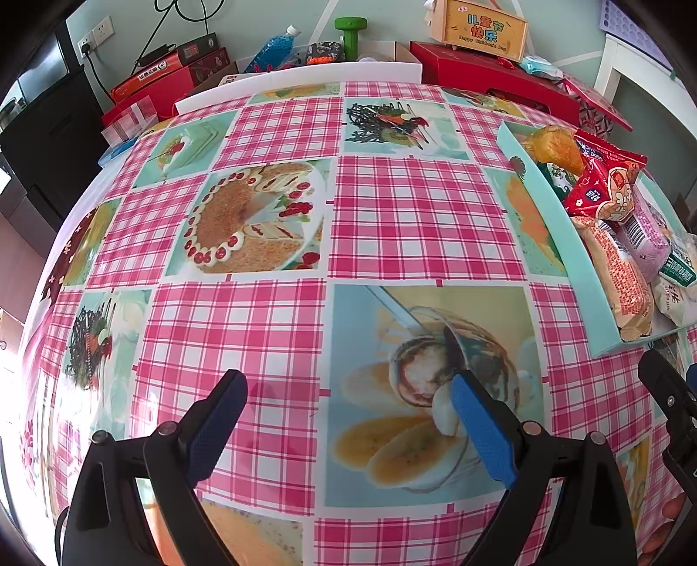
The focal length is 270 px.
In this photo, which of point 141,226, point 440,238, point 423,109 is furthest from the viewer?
point 423,109

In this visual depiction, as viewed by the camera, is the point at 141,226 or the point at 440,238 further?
the point at 141,226

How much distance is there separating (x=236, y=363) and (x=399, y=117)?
0.892 feet

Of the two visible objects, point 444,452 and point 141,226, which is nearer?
point 444,452

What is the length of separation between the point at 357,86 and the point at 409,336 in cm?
31.6

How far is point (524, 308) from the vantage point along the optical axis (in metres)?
0.133

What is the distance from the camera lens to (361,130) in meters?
0.224

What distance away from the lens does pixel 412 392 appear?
0.118 m

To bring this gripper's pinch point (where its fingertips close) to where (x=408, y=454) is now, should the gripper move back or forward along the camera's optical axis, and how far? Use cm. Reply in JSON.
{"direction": "back", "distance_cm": 2.5}

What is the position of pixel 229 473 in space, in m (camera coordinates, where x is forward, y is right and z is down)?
(0.103, -0.059, 0.086)

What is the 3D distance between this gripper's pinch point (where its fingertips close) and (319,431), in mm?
34

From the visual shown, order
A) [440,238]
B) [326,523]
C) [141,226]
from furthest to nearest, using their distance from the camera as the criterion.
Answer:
[141,226]
[440,238]
[326,523]

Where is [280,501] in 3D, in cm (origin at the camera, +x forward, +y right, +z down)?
(9.6, -3.1, 9.5)

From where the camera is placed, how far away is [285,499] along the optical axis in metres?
0.097

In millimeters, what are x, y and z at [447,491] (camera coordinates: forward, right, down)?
(94, 46, 89)

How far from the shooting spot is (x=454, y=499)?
0.092 metres

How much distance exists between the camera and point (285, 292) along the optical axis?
0.146 meters

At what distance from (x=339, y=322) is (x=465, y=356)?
0.067m

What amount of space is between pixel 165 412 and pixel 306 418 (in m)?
0.085

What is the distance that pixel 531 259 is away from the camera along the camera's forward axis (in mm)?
149

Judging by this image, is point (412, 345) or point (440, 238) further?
point (440, 238)

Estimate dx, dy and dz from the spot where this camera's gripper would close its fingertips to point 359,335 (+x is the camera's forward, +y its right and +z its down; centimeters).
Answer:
(0.2, 0.6, -1.7)

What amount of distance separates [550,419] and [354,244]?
0.154 metres

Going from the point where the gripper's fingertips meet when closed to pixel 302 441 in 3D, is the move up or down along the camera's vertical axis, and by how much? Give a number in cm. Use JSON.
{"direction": "down", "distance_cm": 3.1}

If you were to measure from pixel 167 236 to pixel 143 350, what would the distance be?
94 millimetres

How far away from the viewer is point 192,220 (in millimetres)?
180

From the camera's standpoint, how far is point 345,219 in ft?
0.553
